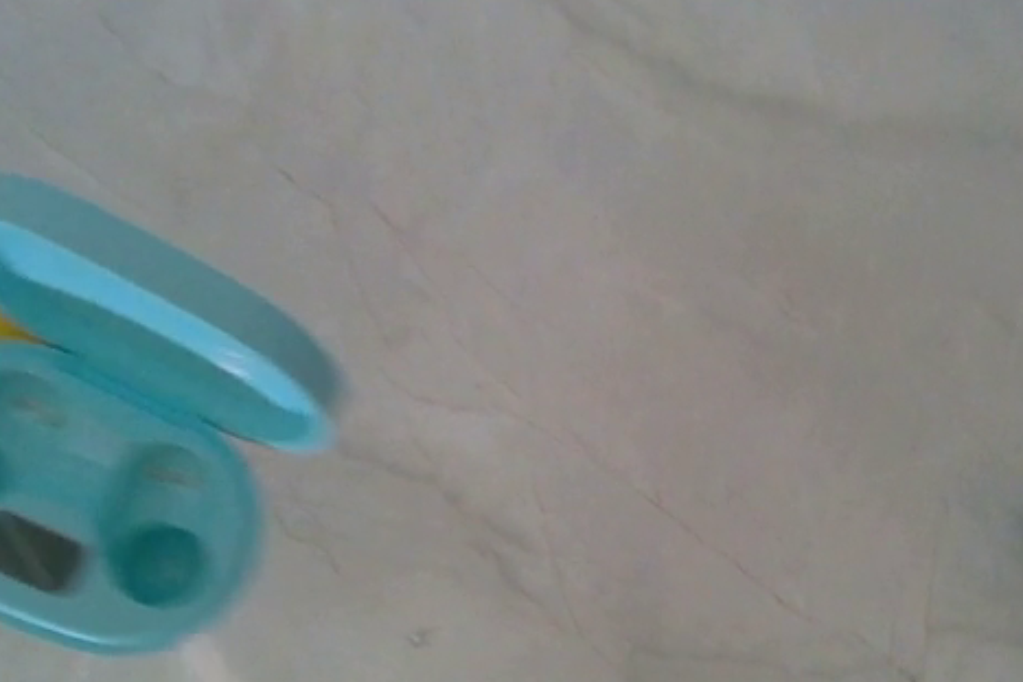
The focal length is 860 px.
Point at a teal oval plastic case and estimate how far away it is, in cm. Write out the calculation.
Location: (60, 485)
Edges: (6, 622), (163, 244)
Size in pixels = sqrt((163 - 6)^2 + (622 - 244)^2) = 409 px
Actual size ≈ 5.8 cm
Depth = focal length * actual size / size in pixels = 860 * 5.8 / 409 = 12.2 cm
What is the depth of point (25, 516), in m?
0.125
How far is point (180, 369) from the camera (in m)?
0.139
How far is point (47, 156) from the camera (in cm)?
34.8
